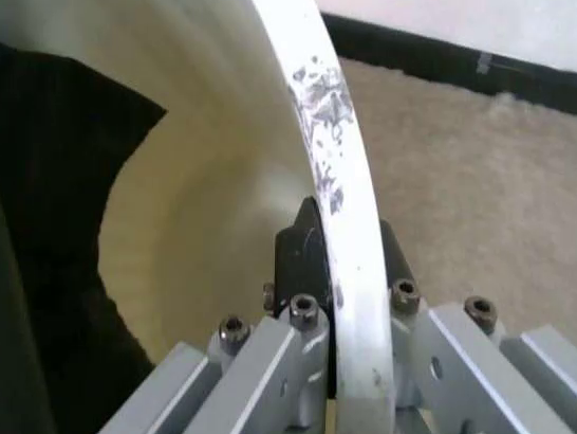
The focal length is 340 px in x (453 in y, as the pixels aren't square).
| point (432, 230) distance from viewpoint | 411 mm. |
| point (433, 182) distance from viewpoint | 417 mm. |
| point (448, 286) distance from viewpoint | 402 mm. |
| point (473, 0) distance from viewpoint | 329 mm. |
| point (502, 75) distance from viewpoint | 393 mm. |
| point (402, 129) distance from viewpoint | 427 mm. |
